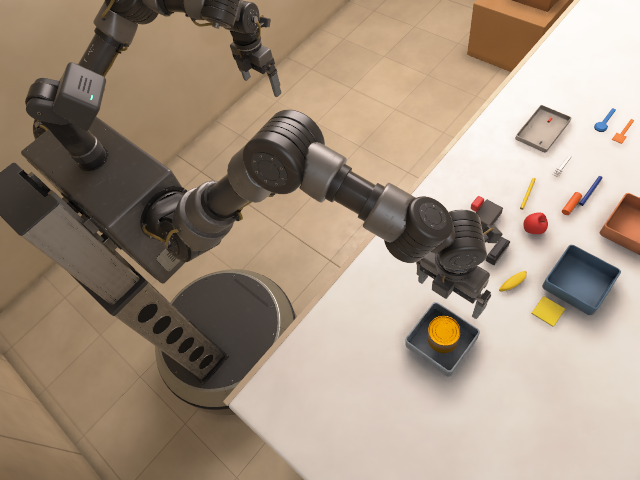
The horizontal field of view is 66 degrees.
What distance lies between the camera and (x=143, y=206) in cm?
101.8

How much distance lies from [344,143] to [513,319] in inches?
61.18

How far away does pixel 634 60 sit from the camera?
157.4 cm

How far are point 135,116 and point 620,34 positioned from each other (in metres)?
2.02

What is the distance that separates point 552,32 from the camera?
5.551 ft

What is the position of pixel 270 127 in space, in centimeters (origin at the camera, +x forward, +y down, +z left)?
(72.0, -16.4, 7.2)

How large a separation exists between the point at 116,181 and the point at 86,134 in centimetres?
10.8

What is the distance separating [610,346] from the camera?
115.3 cm

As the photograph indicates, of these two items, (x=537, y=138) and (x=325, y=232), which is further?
(x=325, y=232)

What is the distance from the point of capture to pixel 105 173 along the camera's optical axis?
1.05m

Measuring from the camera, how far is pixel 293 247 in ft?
7.53

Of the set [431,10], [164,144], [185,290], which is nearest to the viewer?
[185,290]

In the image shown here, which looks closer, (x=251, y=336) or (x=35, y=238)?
(x=35, y=238)

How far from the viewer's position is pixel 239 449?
6.177 feet

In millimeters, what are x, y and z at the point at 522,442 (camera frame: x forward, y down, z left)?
(1081, 442, -442)

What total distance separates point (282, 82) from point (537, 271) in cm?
203.0

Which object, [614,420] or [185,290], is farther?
[185,290]

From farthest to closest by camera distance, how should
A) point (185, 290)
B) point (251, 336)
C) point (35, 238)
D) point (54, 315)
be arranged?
point (54, 315) → point (185, 290) → point (251, 336) → point (35, 238)

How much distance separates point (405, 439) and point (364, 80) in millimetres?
2131

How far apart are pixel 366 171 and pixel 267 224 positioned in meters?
0.56

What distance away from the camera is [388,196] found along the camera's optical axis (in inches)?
27.99

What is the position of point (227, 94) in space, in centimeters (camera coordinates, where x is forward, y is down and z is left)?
(275.5, -80.9, 51.5)

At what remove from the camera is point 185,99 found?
100.26 inches
